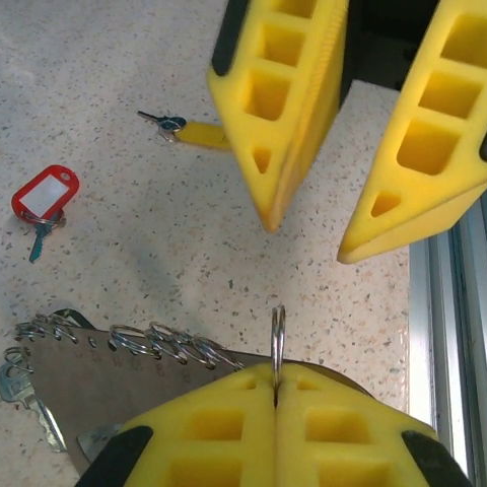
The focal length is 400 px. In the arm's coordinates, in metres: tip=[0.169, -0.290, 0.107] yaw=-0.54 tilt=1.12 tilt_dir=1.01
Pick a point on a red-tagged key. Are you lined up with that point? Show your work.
Red-tagged key: pixel (42, 198)
Spot straight below the gripper: (268, 455)
Gap right in the picture ≈ -0.135 m
Gap up in the picture ≈ 0.129 m
Picture right, in the arm's axes = (cos(yaw), sin(yaw)) = (cos(-0.54), sin(-0.54)) = (0.858, -0.514)
Picture up, in the arm's axes = (-sin(yaw), cos(yaw)) = (0.514, 0.858)
Move = gap right · picture right + gap up · picture up = -0.135 · (0.858, -0.514) + 0.129 · (0.514, 0.858) = (-0.050, 0.180) m
Goal = tip + move = (0.169, -0.290) + (-0.050, 0.180) = (0.119, -0.110) m
Length of the move = √((-0.050)² + 0.180²) = 0.187 m
Lined up (within 0.02 m)? 0.187 ≥ 0.02, so no
